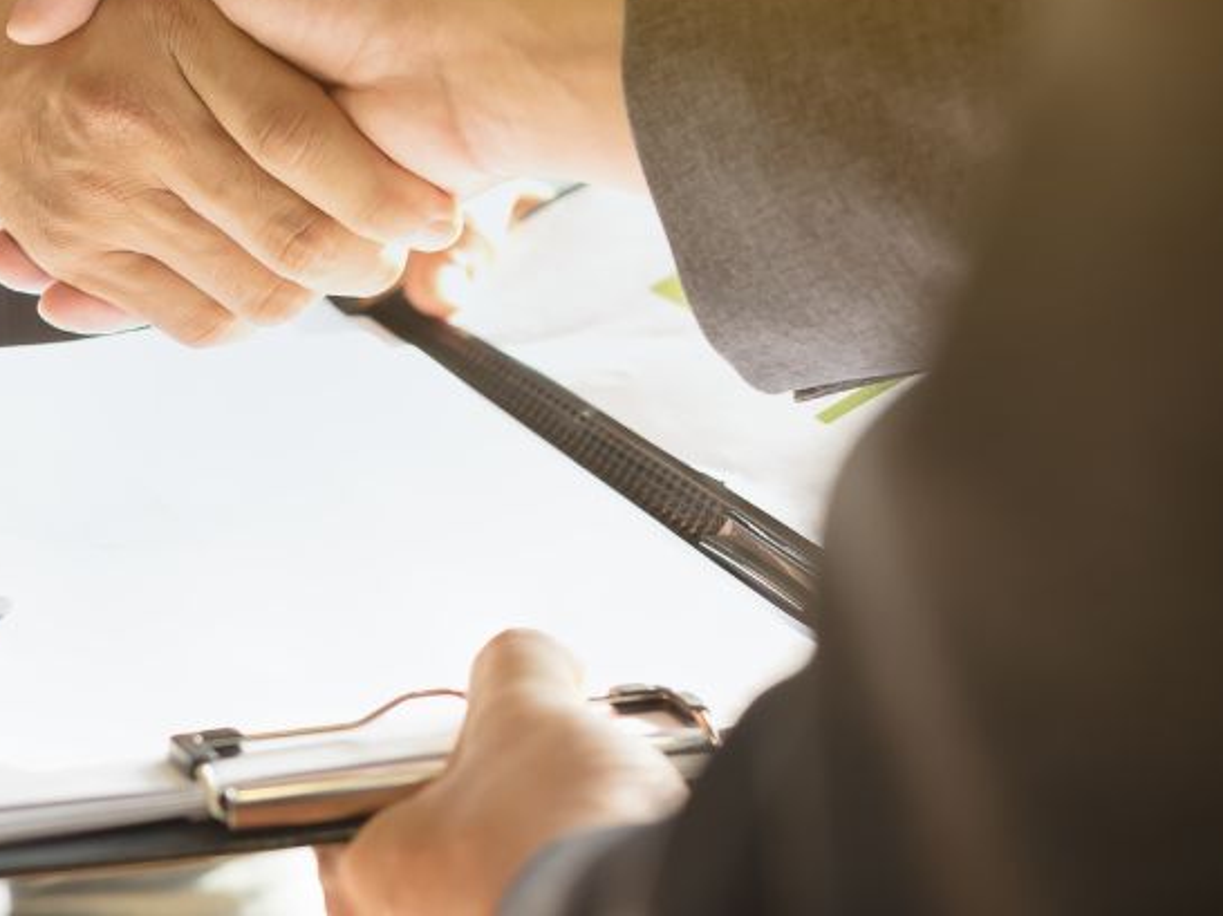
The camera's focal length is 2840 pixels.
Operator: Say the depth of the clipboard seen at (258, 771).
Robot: 58.6 centimetres.
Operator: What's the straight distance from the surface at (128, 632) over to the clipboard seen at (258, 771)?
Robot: 7.8 centimetres.
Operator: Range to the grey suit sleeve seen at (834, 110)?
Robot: 66.4 centimetres.
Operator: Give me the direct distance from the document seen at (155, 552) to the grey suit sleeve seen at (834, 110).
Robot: 19.5 centimetres.
